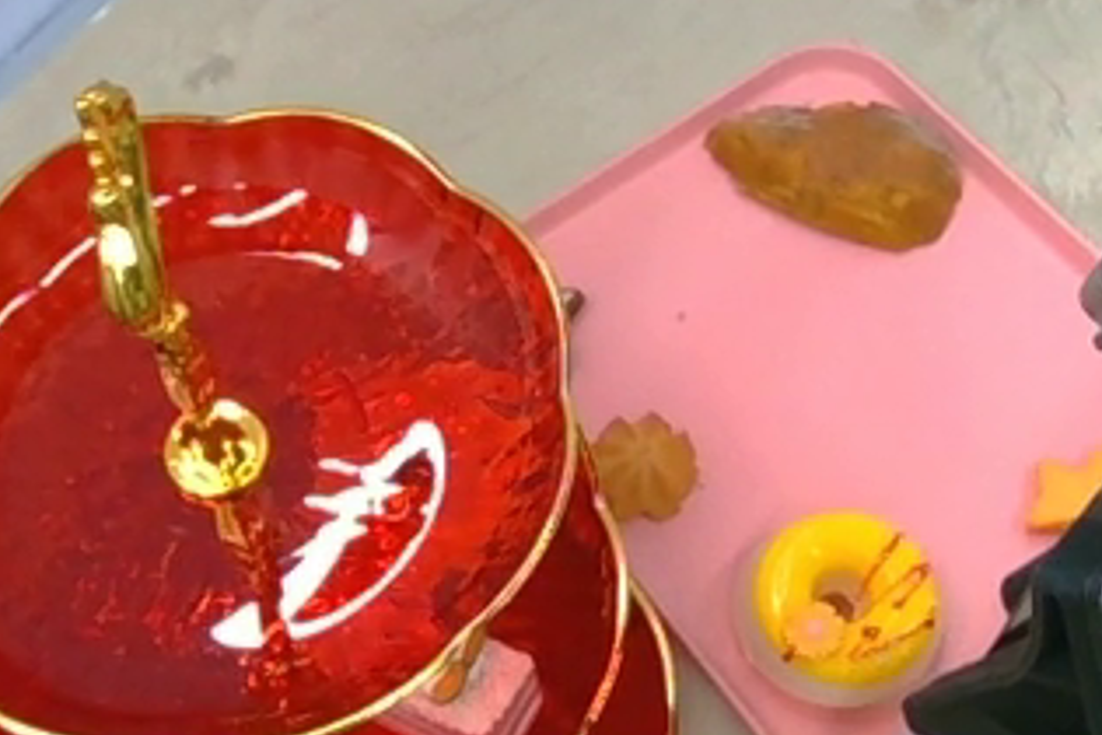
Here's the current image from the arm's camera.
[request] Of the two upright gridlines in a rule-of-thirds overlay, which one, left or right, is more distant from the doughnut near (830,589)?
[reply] left
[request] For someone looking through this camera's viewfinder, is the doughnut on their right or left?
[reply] right
